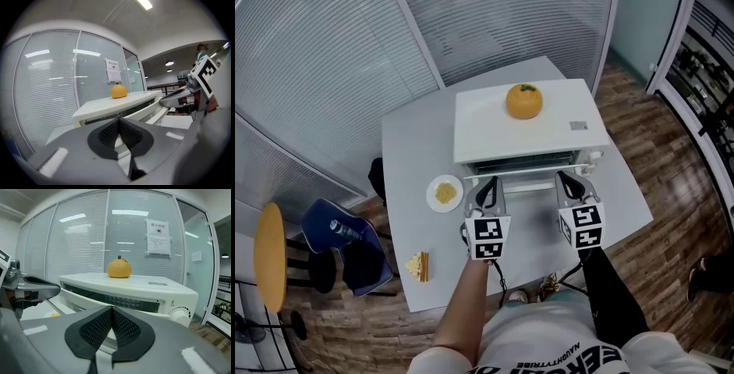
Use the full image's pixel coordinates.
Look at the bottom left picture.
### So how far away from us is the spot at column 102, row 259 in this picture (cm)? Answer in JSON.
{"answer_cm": 83.7}

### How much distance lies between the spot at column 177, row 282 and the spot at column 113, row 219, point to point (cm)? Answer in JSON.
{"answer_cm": 117.7}

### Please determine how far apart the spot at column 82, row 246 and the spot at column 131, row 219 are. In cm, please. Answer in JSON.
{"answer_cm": 72.8}

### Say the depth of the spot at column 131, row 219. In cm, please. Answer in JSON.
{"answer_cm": 71.5}

